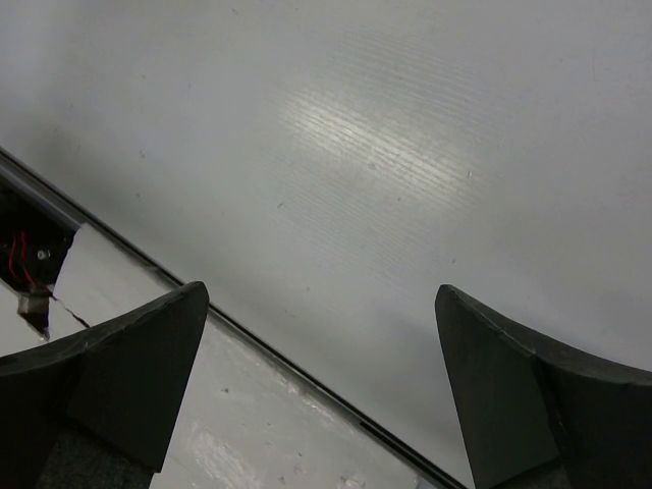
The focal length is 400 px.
In camera coordinates, the spot at (149, 175) has a depth of 385 millimeters.
The camera depth at the spot at (408, 125) is 292 millimeters.
Depth comparison of the spot at (523, 66) and the spot at (90, 136): the farther is the spot at (90, 136).
A string stretched from the spot at (128, 402) to the spot at (90, 136) would measure 410 millimeters.
From the viewpoint of this photo, the spot at (128, 402) is 95 millimeters away.
